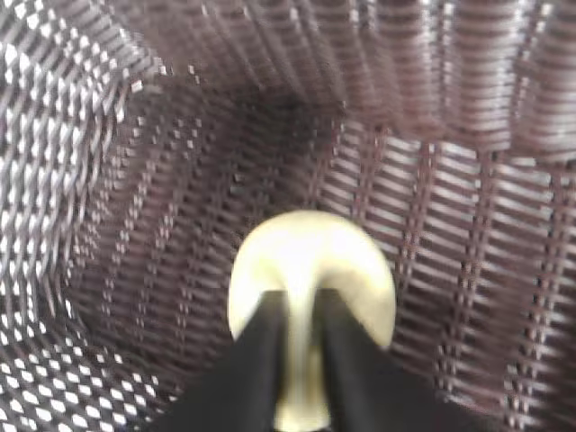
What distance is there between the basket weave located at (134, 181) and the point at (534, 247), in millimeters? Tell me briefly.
It's about 169 mm.
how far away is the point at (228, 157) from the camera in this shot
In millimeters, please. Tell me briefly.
It's about 207 mm away.
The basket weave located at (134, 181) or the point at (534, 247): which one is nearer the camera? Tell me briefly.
The point at (534, 247), by the look of it.
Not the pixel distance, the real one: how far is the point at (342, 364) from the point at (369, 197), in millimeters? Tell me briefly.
roughly 108 mm
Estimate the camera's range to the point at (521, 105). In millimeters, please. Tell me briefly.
144 mm from the camera.
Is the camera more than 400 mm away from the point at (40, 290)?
nope
